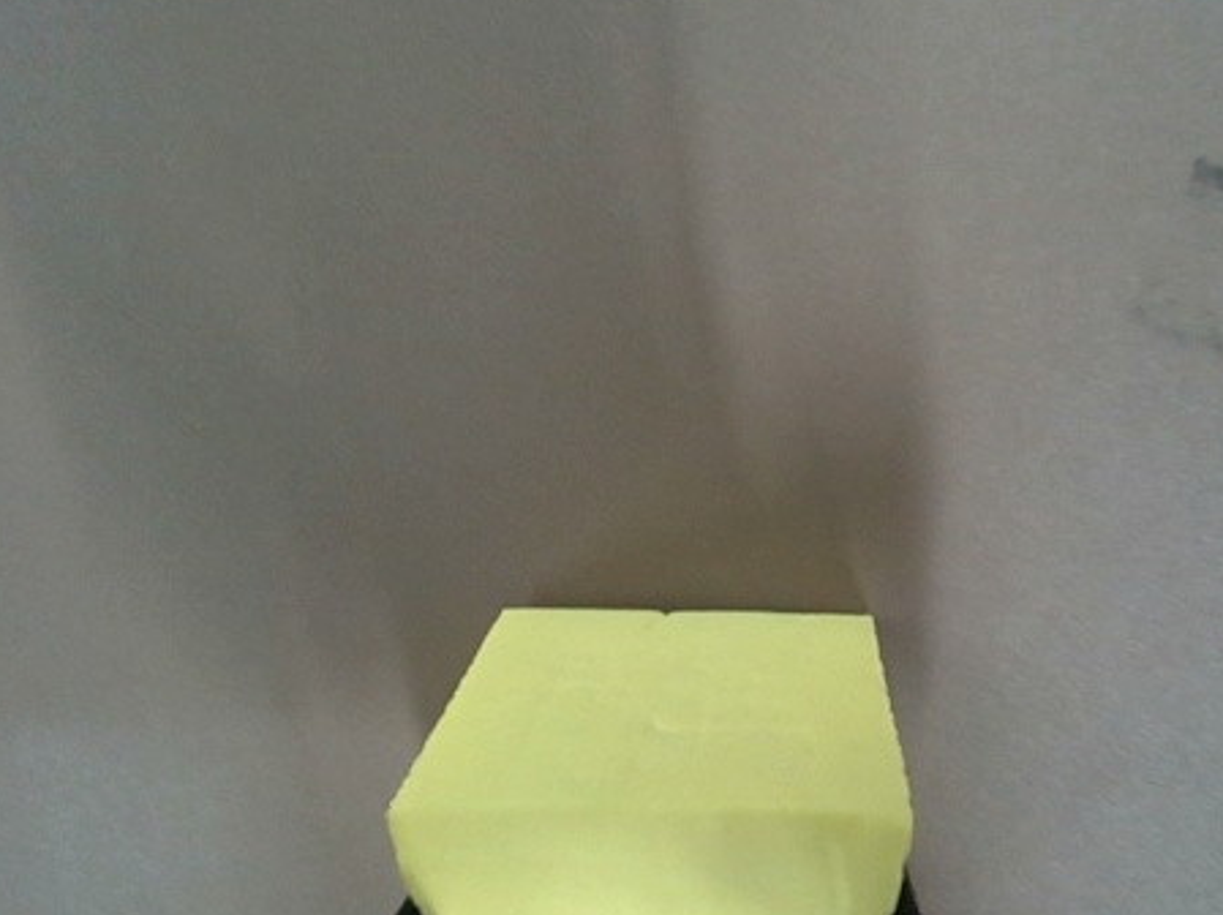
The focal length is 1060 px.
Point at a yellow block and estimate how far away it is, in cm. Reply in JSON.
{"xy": [652, 810], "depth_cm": 12.2}
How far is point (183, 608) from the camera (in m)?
0.190
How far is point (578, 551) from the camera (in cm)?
17.8
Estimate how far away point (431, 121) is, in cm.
16.2
